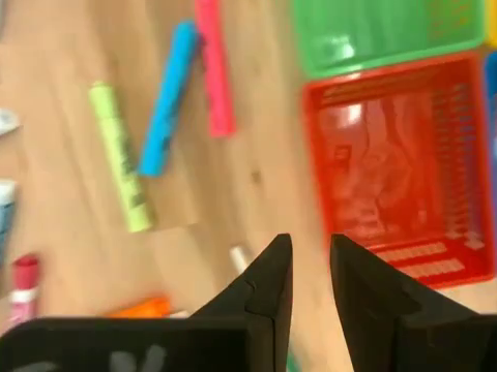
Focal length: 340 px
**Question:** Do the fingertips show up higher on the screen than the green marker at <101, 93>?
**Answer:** No.

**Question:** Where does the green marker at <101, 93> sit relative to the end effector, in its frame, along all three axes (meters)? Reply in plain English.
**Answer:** 0.146 metres to the left, 0.034 metres up and 0.169 metres forward in the hand's frame.

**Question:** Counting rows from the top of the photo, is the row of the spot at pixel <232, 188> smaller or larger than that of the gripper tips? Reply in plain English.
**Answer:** The row number is smaller for the spot at pixel <232, 188>.

